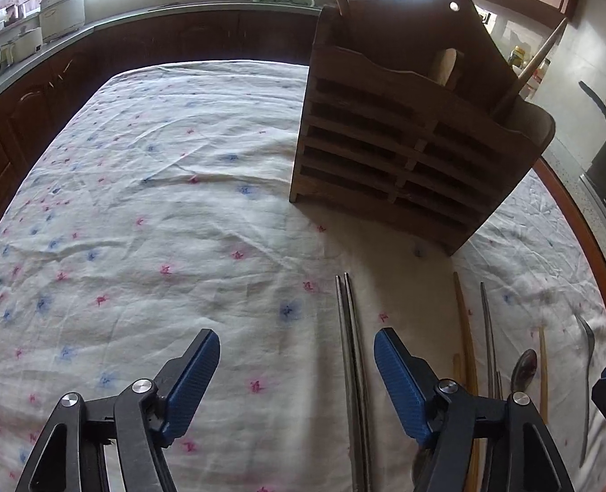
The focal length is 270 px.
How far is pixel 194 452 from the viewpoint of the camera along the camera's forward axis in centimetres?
9.7

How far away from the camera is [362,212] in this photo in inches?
7.99

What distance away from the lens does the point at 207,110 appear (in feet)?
0.862

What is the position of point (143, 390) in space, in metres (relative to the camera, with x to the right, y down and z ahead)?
(-0.048, 0.043, 0.064)

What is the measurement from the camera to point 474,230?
17.7 centimetres

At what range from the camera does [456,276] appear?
18.7cm

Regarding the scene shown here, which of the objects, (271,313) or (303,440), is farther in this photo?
(271,313)

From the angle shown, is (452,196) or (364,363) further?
(452,196)

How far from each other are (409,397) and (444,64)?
0.164 meters

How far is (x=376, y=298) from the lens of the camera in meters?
0.166

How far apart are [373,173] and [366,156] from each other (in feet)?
0.047

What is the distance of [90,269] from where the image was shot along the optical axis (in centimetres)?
13.9

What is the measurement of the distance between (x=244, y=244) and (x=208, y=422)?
0.352 ft

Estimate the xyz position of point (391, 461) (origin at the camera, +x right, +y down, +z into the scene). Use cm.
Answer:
(4.9, 11.4, 10.8)

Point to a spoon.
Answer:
(523, 370)

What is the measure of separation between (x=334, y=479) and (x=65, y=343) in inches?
6.65

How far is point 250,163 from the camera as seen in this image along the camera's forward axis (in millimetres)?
218

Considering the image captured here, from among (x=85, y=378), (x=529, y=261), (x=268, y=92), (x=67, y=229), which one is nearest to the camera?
(x=85, y=378)

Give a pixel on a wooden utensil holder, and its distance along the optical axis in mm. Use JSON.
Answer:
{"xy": [401, 156], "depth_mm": 153}
